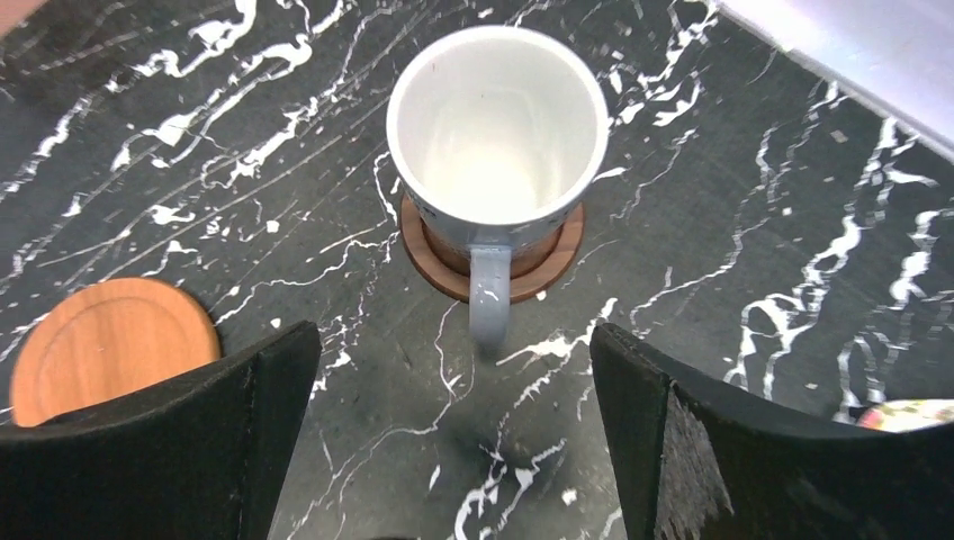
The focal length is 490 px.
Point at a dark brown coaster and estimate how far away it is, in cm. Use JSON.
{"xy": [545, 261], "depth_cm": 23.0}
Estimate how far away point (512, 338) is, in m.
0.23
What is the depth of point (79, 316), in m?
0.22
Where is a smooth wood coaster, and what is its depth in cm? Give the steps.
Pixel: (124, 336)
Endpoints: (14, 372), (201, 308)
Apparent span = √((201 − 14)² + (372 − 308)²) = 198 px
Physical span ≈ 8.5 cm
Depth = focal length × physical span / apparent span = 490 × 8.5 / 198 = 21.0 cm
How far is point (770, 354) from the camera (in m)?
0.23
